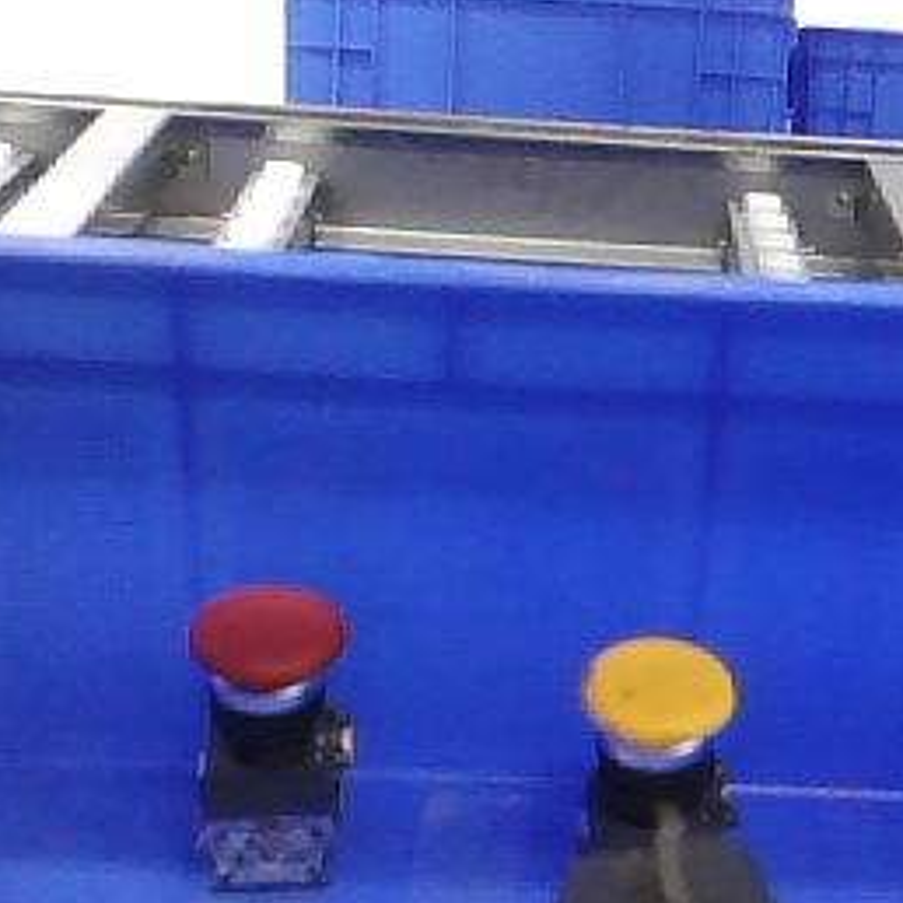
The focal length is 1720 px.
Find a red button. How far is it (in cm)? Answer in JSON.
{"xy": [260, 635], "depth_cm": 43.5}
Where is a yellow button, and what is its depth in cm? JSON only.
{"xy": [656, 694], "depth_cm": 42.4}
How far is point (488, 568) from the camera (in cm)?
47.7
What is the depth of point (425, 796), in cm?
50.3
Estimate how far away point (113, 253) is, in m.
0.435
